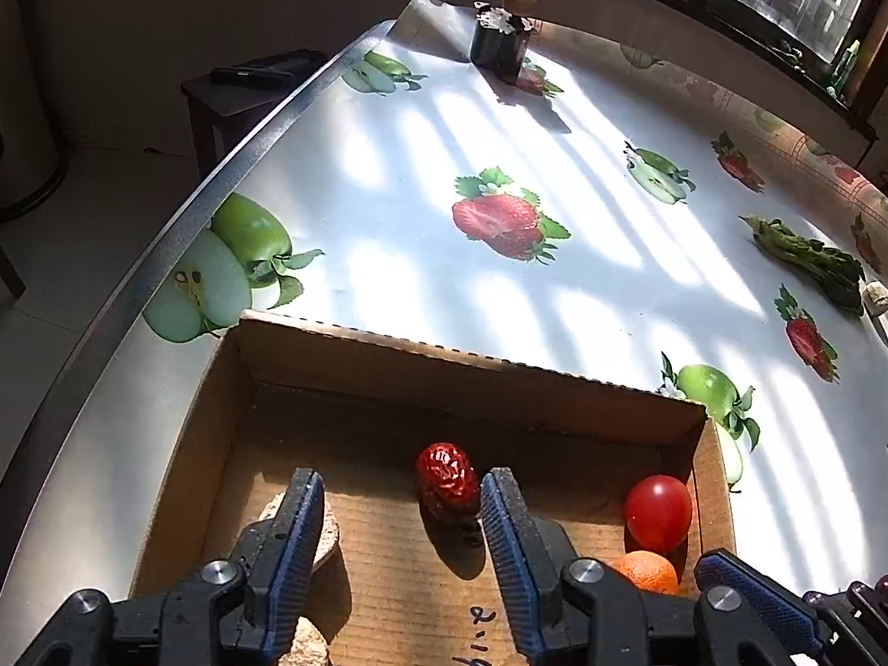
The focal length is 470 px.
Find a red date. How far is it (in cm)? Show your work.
Position in the image: (447, 479)
Opposite edges: (447, 442), (447, 525)
Size in pixels = 525 - 442 = 83 px
Real size ≈ 3.1 cm
Distance = focal length × real size / size in pixels = 470 × 3.1 / 83 = 17.6 cm
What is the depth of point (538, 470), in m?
0.186
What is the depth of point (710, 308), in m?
0.265
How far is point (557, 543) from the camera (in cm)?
8.6
